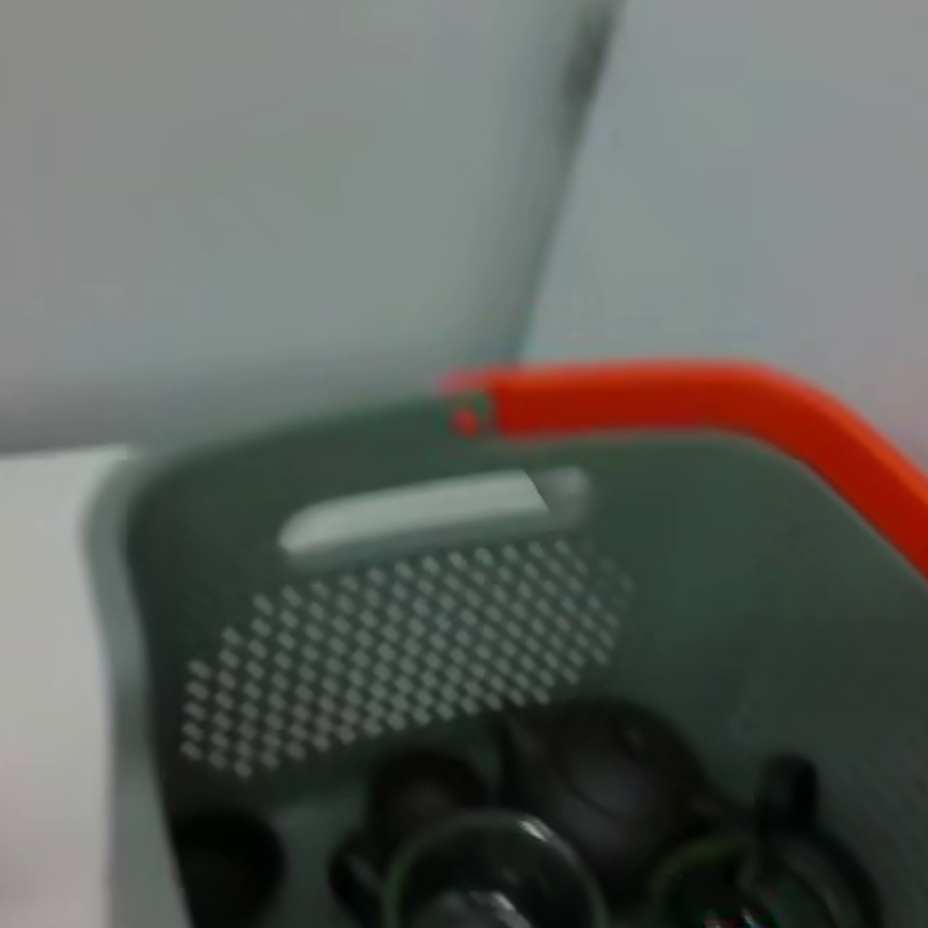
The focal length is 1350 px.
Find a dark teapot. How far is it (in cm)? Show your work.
Position in the image: (596, 768)
Edge pixels: (535, 711), (671, 847)
Apparent size = sqrt((671 - 535)^2 + (847 - 711)^2) = 192 px
Real size ≈ 6.9 cm
Depth = focal length * real size / apparent size = 1350 * 6.9 / 192 = 48.5 cm
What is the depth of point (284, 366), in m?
0.673
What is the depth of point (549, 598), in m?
0.492
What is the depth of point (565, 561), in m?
0.483
